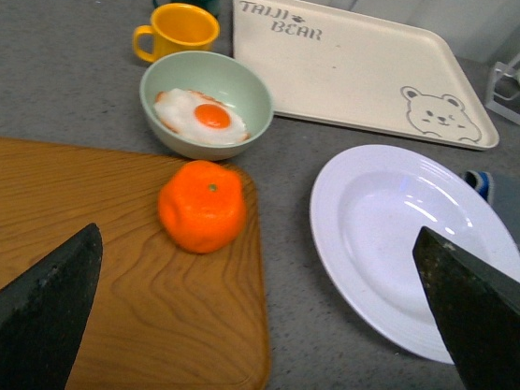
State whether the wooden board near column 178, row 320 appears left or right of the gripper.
left
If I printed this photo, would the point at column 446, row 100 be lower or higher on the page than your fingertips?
higher
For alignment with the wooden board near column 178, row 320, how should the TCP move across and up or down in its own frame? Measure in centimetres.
left by 4.2cm, down by 17.4cm
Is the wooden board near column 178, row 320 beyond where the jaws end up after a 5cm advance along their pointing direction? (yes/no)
yes
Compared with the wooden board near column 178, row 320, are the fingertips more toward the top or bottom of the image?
top
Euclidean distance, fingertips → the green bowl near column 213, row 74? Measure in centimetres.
34.2cm
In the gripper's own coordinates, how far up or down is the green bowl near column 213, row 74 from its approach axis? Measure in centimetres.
down by 4.9cm
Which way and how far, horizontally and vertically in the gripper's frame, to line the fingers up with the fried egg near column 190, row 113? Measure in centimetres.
left by 4.1cm, down by 7.6cm
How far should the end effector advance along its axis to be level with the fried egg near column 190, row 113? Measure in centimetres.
28.9cm
